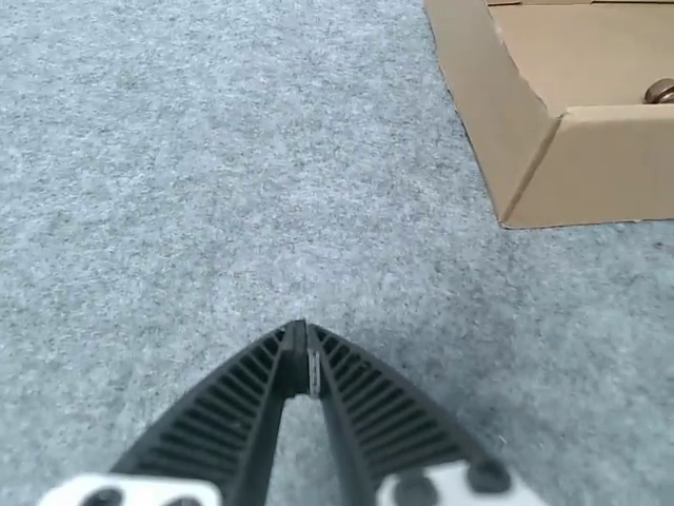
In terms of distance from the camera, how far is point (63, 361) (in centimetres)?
12.8

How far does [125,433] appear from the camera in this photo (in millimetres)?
124

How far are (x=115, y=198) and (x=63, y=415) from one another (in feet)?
0.206

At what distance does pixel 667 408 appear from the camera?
6.11 inches

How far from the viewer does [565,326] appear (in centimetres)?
16.0

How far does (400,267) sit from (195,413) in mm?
85

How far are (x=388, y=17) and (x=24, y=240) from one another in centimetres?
15.4

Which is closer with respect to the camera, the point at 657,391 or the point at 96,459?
the point at 96,459

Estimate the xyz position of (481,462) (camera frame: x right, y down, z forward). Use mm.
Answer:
(25, 35, 78)

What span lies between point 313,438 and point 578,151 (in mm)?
111

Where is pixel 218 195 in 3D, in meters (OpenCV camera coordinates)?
(-0.035, -0.017, 0.154)

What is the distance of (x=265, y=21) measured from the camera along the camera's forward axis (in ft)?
0.598

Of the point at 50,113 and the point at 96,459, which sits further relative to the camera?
the point at 50,113

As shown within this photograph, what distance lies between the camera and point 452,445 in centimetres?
8.3

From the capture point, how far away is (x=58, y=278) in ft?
0.443

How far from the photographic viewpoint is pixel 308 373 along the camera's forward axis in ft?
0.365

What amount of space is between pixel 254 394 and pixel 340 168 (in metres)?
0.091

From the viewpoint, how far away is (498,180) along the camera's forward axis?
0.164 m

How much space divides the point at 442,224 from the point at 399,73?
6.3 cm

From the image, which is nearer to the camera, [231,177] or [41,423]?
[41,423]

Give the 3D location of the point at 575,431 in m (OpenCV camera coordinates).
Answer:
(0.076, 0.057, 0.148)
